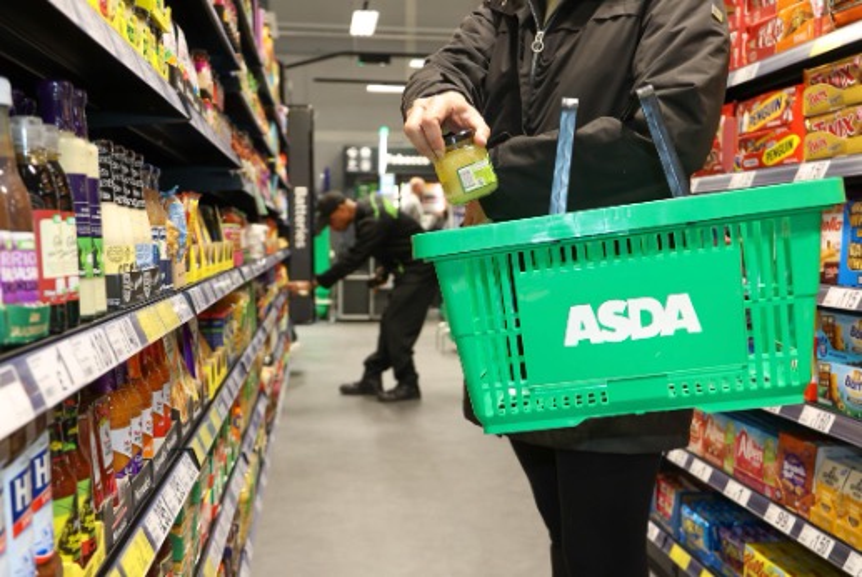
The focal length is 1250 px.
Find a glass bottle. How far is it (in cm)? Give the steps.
Location: (44, 217)
Endpoints: (25, 117), (62, 332)
Span in the image = √((62 − 25)² + (332 − 117)²) = 218 px
True span ≈ 22.8 cm
Depth = focal length × true span / span in the image = 1250 × 22.8 / 218 = 130.7 cm
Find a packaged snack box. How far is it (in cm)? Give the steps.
Location: (831, 244)
Endpoints: (827, 284), (836, 205)
Span in the image = √((836 − 827)² + (284 − 205)²) = 80 px
True span ≈ 13.9 cm
Depth = focal length × true span / span in the image = 1250 × 13.9 / 80 = 217.2 cm
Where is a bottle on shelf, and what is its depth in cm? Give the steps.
Location: (77, 179)
Endpoints: (57, 80), (94, 317)
Span in the image = √((94 − 57)² + (317 − 80)²) = 240 px
True span ≈ 27.8 cm
Depth = focal length × true span / span in the image = 1250 × 27.8 / 240 = 144.8 cm
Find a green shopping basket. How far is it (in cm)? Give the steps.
Location: (634, 304)
Endpoints: (451, 327), (817, 277)
Span in the image = √((817 − 451)² + (327 − 277)²) = 369 px
True span ≈ 41.5 cm
Depth = focal length × true span / span in the image = 1250 × 41.5 / 369 = 140.6 cm
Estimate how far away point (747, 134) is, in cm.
244.9
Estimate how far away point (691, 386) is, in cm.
140.6
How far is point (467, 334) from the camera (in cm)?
141.2
